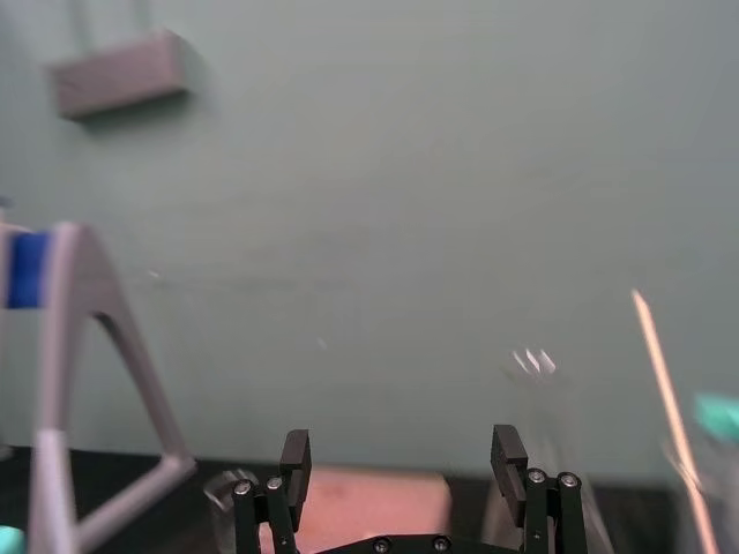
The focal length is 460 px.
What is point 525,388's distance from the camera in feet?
0.896

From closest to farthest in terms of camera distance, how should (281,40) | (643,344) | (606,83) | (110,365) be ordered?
(606,83), (643,344), (281,40), (110,365)

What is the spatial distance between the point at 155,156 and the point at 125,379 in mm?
434

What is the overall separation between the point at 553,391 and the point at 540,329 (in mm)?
396

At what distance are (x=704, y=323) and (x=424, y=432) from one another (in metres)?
0.417

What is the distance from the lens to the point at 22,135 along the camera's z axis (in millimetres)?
866

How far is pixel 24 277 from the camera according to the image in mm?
393

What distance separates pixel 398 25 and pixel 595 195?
35.5 centimetres

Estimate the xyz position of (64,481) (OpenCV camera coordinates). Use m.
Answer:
(-0.124, 0.079, 0.180)

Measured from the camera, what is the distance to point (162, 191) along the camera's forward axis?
792mm

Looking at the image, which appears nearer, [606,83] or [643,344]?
[606,83]

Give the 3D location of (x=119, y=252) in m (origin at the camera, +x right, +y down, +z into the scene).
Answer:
(-0.475, -0.060, 0.843)

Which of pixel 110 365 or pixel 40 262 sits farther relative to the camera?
pixel 110 365

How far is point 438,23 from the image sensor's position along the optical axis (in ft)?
2.014

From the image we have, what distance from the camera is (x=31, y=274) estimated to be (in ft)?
1.282

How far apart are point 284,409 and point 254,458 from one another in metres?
0.127

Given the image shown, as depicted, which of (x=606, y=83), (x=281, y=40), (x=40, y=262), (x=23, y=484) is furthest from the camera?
(x=281, y=40)

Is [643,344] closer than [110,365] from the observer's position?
Yes

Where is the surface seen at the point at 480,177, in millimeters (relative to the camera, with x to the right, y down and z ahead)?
(149, -149, 632)

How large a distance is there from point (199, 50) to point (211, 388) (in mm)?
578

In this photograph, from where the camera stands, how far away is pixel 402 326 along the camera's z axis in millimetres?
702

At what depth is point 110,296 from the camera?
407 millimetres

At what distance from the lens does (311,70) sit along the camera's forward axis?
2.220 feet
